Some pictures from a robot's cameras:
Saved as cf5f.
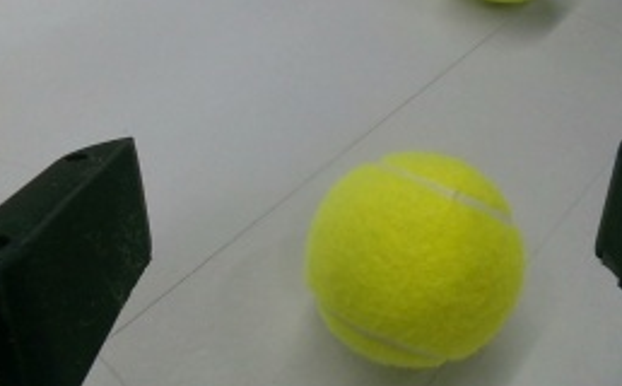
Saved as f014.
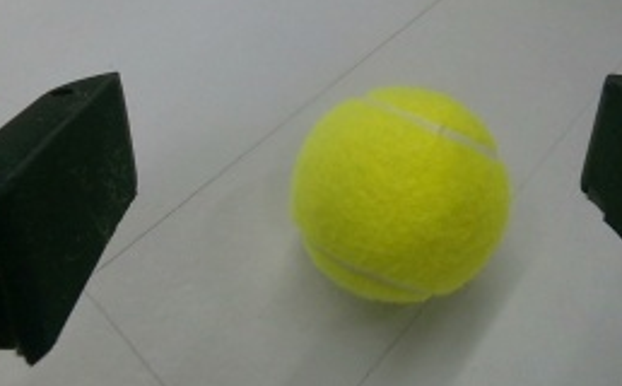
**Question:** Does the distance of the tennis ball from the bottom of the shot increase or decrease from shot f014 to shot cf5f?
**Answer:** Decrease.

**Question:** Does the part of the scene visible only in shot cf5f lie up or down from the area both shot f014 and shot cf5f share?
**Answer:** Up.

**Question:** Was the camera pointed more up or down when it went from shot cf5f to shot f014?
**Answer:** Down.

